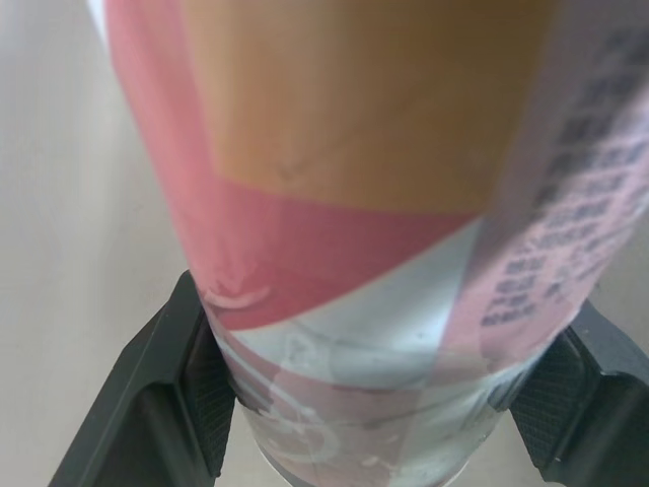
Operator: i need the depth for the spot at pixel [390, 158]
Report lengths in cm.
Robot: ~4.1 cm
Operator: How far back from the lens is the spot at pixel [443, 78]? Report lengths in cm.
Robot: ~3.7 cm
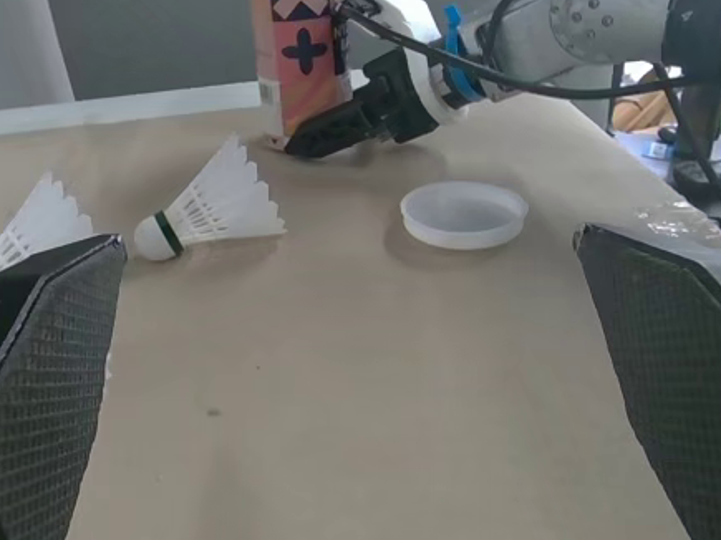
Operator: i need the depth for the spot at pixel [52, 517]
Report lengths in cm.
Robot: ~7.0 cm
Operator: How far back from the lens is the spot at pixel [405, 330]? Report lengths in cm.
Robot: ~29.2 cm
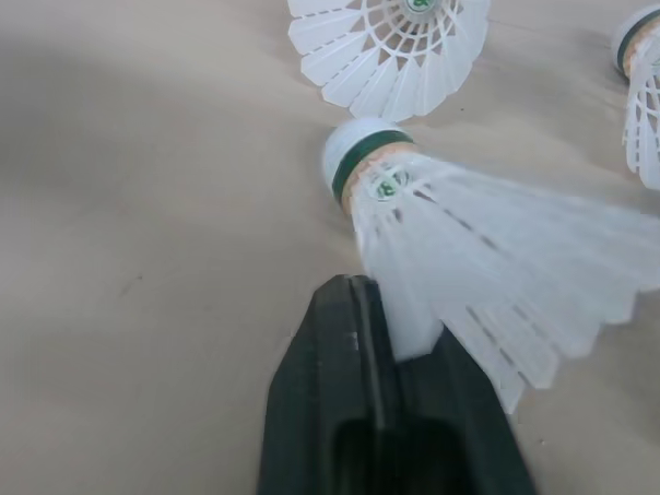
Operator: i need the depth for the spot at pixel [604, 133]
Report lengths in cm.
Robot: ~14.7 cm
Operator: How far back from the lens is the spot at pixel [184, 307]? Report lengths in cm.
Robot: ~9.9 cm
